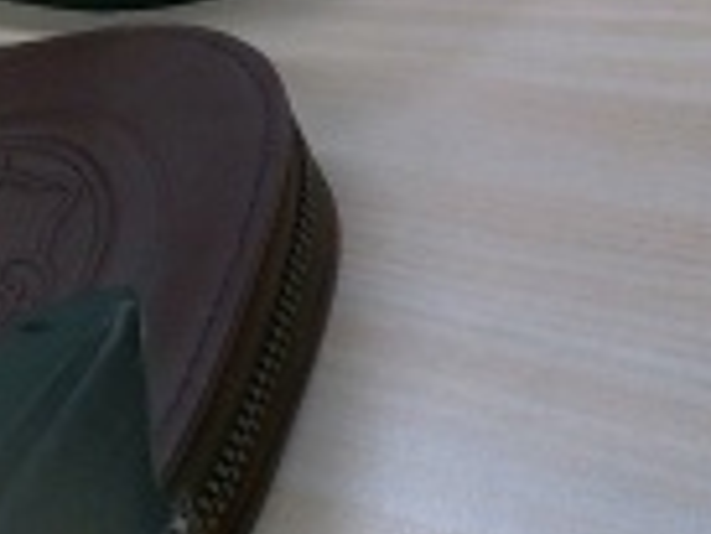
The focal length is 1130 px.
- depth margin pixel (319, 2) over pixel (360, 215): 3.3 cm
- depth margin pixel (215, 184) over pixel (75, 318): 7.5 cm
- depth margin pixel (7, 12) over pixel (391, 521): 9.2 cm
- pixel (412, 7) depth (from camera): 21.6 cm
